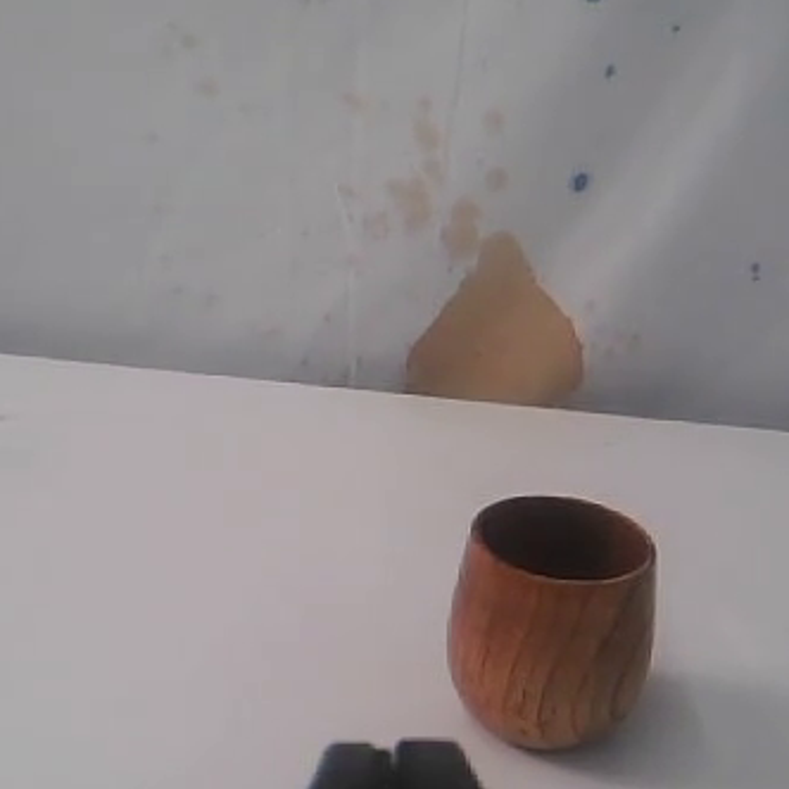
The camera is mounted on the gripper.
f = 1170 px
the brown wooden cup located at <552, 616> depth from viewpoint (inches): 15.3
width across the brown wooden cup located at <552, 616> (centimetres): 7.0
